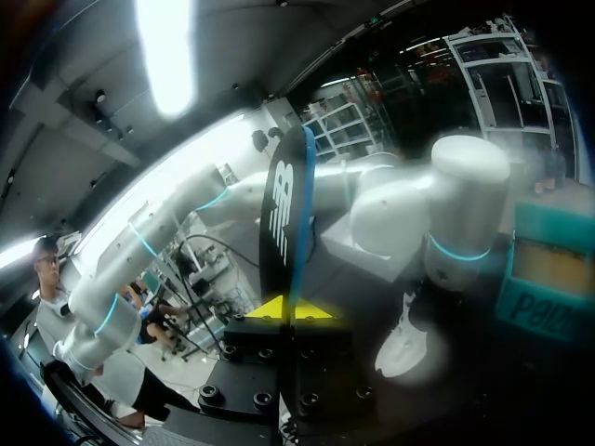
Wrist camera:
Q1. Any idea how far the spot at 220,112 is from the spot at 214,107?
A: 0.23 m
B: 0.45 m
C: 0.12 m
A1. A

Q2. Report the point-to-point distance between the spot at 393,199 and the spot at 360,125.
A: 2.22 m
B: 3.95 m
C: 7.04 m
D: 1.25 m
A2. B

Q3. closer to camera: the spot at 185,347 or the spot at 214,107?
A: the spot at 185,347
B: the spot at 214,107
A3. A

